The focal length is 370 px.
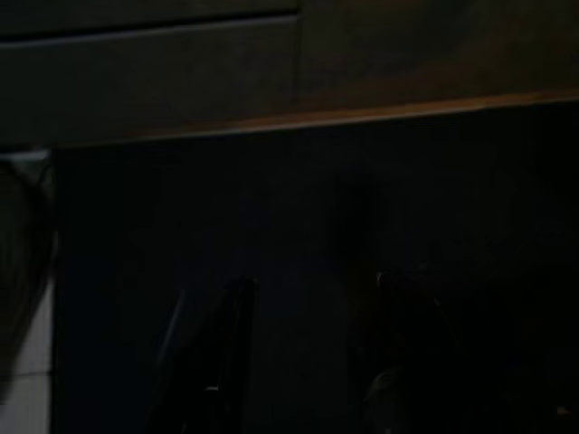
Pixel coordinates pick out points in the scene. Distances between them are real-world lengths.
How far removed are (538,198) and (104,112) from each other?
30.76 inches

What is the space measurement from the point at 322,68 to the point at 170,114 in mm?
250

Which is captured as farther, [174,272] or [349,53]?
[174,272]

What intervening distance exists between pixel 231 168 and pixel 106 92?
0.913 ft

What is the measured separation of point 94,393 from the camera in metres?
0.66

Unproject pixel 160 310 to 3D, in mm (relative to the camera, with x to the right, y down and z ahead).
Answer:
(-252, 179, 677)

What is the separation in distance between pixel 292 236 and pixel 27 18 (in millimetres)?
491

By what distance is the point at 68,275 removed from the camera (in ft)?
2.24

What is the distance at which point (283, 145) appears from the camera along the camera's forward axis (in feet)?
2.37

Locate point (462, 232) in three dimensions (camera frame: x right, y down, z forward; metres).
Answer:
(0.318, 0.034, 0.689)

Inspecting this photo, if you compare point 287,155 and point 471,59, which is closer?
point 471,59

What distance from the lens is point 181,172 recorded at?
2.351 feet

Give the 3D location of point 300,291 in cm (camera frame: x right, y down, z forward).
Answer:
(1.1, 14.3, 68.1)

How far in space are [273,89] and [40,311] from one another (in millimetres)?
593

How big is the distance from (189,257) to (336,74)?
42.3 cm

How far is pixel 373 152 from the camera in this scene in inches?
27.84

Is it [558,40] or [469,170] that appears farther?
[469,170]

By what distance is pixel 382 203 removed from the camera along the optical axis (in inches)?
27.61

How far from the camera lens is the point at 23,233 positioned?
1.976 ft

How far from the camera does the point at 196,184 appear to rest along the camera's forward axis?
71.3 cm

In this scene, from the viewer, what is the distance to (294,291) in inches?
26.81
